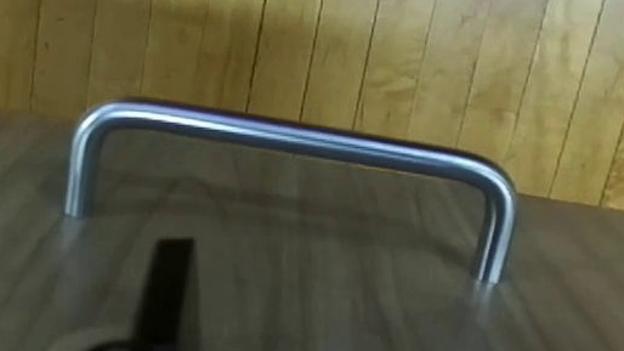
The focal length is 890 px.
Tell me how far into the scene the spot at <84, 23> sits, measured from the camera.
95.0 centimetres
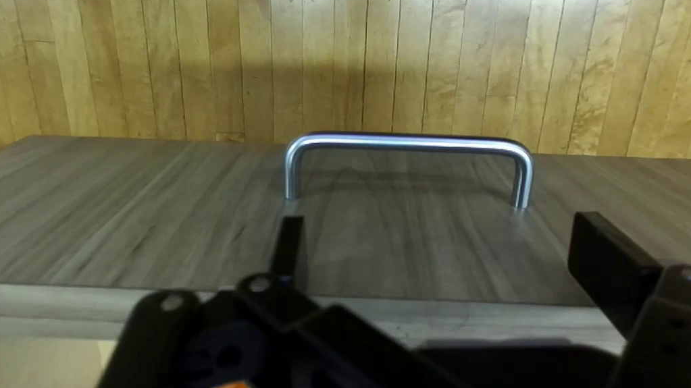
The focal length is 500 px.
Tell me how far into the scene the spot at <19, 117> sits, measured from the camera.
98.1 centimetres
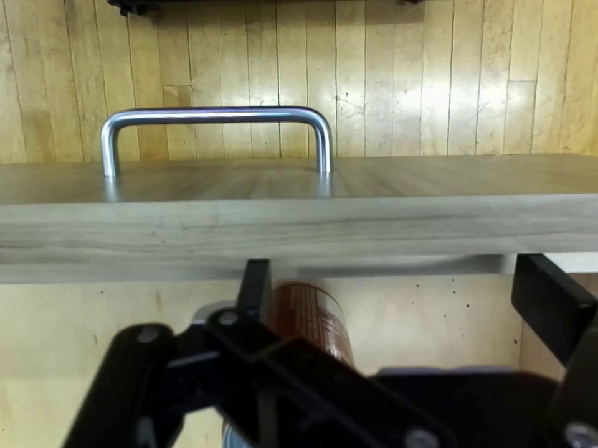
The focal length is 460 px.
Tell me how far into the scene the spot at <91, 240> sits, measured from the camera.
14.7 centimetres
